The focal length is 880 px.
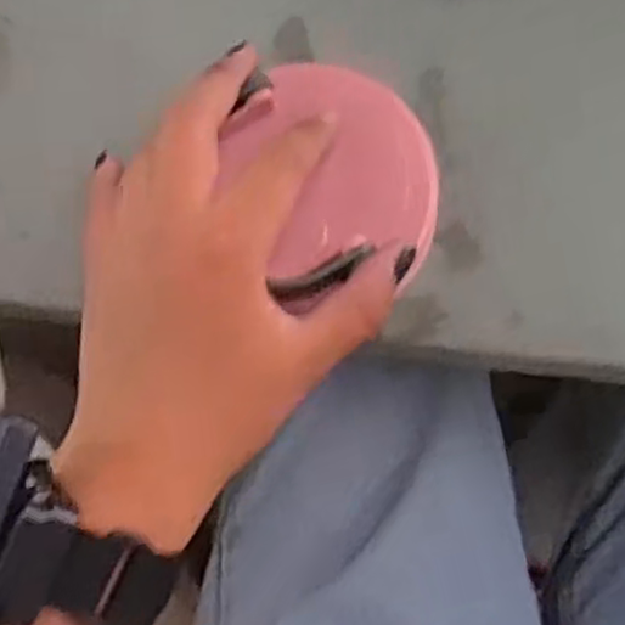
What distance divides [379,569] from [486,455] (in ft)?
0.281

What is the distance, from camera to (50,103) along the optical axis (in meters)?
0.344

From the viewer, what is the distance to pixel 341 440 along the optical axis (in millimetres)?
406

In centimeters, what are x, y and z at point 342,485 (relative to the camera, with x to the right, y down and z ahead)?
(1.3, 7.7, 40.1)

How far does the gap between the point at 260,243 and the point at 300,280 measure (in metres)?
0.023

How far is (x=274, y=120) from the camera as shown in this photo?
1.040 ft

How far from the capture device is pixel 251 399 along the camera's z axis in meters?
0.275

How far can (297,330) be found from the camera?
280 mm

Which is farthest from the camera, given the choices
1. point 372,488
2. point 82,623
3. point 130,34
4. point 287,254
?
point 372,488

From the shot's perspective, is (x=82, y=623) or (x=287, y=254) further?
(x=287, y=254)

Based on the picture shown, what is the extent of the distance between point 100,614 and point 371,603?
0.162m

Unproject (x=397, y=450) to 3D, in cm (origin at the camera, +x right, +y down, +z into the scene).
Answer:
(3.8, 6.2, 40.4)

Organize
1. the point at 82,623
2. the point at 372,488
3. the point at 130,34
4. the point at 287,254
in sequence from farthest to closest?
the point at 372,488, the point at 130,34, the point at 287,254, the point at 82,623

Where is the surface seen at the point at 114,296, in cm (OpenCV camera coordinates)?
(-6.3, -0.5, 28.0)

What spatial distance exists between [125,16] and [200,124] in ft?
0.318

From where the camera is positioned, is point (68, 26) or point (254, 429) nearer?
point (254, 429)

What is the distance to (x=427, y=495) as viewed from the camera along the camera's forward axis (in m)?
0.405

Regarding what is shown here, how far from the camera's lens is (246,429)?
27.6 cm

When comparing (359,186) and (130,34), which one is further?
(130,34)

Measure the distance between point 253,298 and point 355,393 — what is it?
0.481ft

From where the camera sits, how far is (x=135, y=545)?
10.19 inches

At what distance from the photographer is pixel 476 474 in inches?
16.94

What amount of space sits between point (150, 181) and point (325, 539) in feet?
0.618
